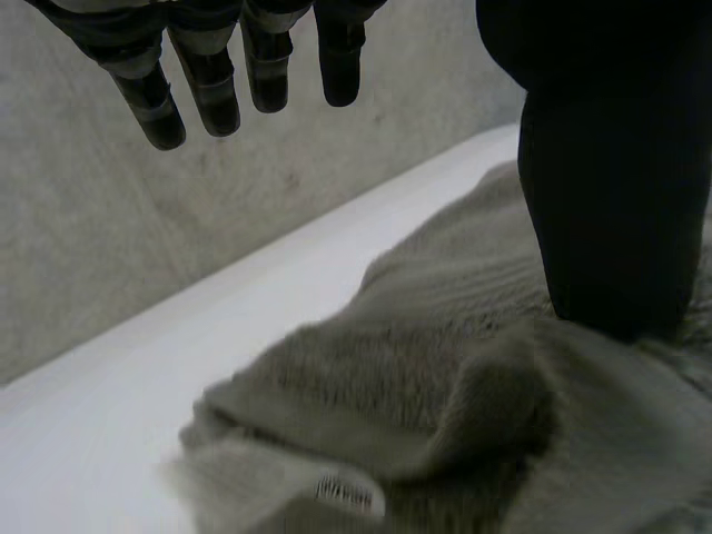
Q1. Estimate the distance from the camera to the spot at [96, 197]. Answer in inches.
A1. 21

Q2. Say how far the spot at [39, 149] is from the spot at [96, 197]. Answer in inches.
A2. 3

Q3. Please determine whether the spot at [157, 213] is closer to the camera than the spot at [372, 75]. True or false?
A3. True.

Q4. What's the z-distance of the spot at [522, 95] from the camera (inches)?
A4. 38

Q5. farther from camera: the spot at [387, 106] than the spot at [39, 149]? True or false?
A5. True.

